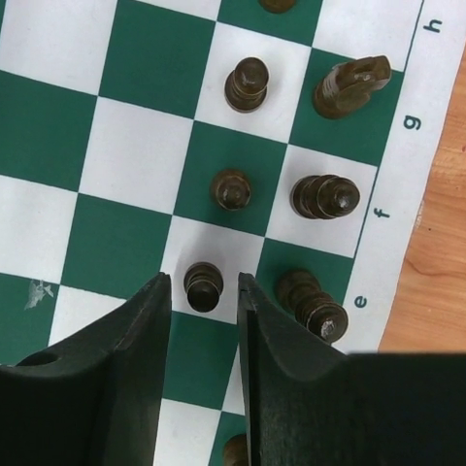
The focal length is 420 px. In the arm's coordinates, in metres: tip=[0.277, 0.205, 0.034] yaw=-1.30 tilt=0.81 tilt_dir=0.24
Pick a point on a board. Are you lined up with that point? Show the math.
Board: pixel (28, 128)
Where the gripper would land if lowered vertically: (203, 285)
Gap right in the picture ≈ -0.066 m
Gap up in the picture ≈ 0.058 m
Picture right, in the arm's axes = (cos(yaw), sin(yaw)) = (cos(-1.30), sin(-1.30)) = (0.267, -0.964)
Picture up, in the arm's axes = (-sin(yaw), cos(yaw)) = (0.964, 0.267)
Move = gap right × picture right + gap up × picture up = -0.066 × (0.267, -0.964) + 0.058 × (0.964, 0.267) = (0.038, 0.079) m
Goal = tip + move = (0.277, 0.205) + (0.038, 0.079) = (0.315, 0.284) m
Length of the move = √(0.038² + 0.079²) = 0.088 m
Lined up (within 0.02 m)? 0.088 ≥ 0.02, so no
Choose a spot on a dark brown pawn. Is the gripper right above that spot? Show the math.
Dark brown pawn: pixel (246, 84)
Where the gripper would land if lowered vertically: (203, 285)
Gap right in the picture ≈ 0.013 m
Gap up in the picture ≈ 0.067 m
Picture right, in the arm's axes = (cos(yaw), sin(yaw)) = (cos(-1.30), sin(-1.30)) = (0.267, -0.964)
Picture up, in the arm's axes = (-sin(yaw), cos(yaw)) = (0.964, 0.267)
Move = gap right × picture right + gap up × picture up = 0.013 × (0.267, -0.964) + 0.067 × (0.964, 0.267) = (0.068, 0.005) m
Goal = tip + move = (0.277, 0.205) + (0.068, 0.005) = (0.345, 0.210) m
Length of the move = √(0.068² + 0.005²) = 0.068 m
Lined up (within 0.02 m)? 0.068 ≥ 0.02, so no
